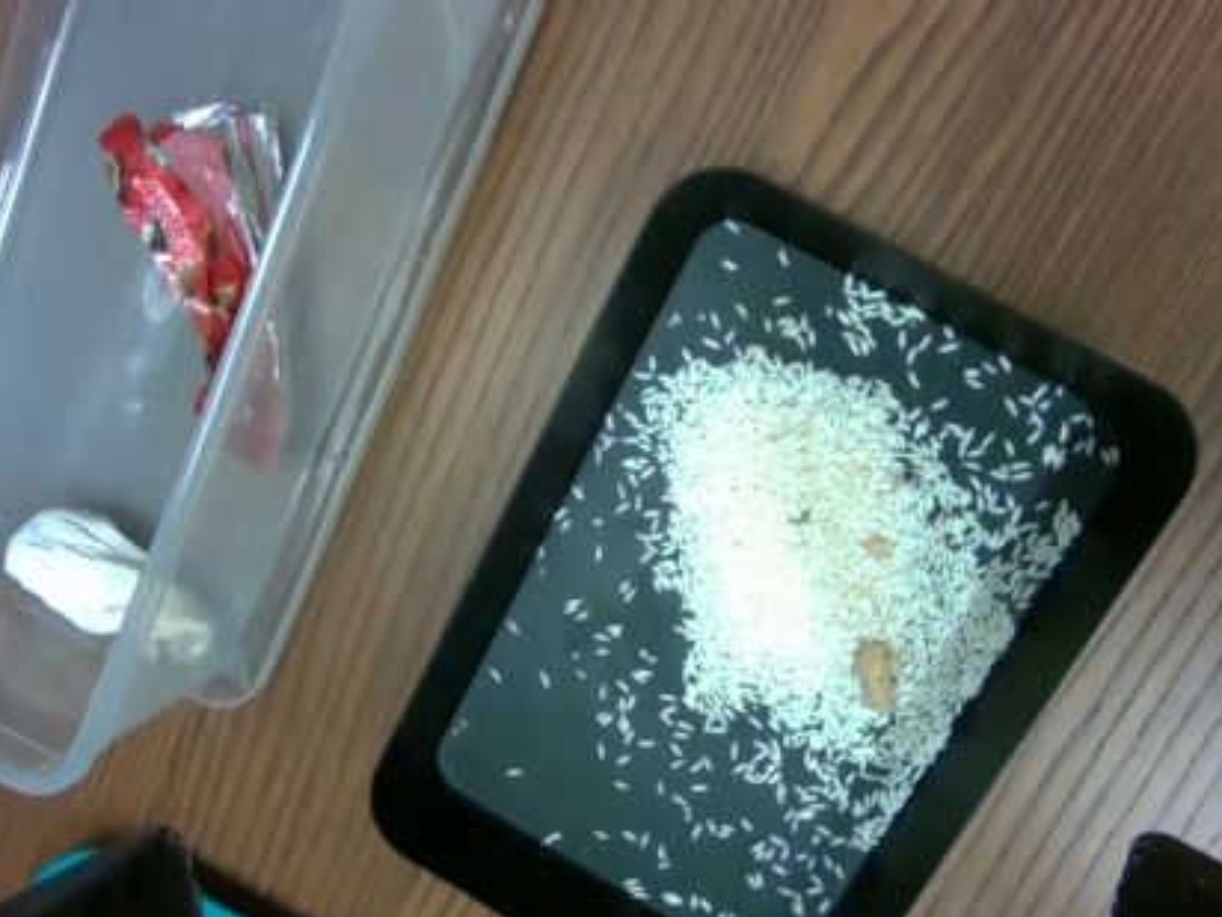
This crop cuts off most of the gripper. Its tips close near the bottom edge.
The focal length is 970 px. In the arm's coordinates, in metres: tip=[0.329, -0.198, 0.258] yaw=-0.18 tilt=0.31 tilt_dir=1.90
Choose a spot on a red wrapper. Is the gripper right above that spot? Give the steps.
Red wrapper: pixel (188, 203)
Where the gripper would land: (765, 515)
Offset right in the picture ≈ -0.212 m
Offset up in the picture ≈ 0.111 m
Picture right, in the arm's axes = (cos(yaw), sin(yaw)) = (cos(-0.18), sin(-0.18)) = (0.984, -0.179)
Picture up, in the arm's axes = (-sin(yaw), cos(yaw)) = (0.179, 0.984)
Move = offset right · picture right + offset up · picture up = -0.212 · (0.984, -0.179) + 0.111 · (0.179, 0.984) = (-0.189, 0.147) m
Target = tip + move = (0.329, -0.198) + (-0.189, 0.147) = (0.140, -0.051) m
Length of the move = √((-0.189)² + 0.147²) = 0.239 m
Lined up (within 0.02 m)? 0.239 ≥ 0.02, so no
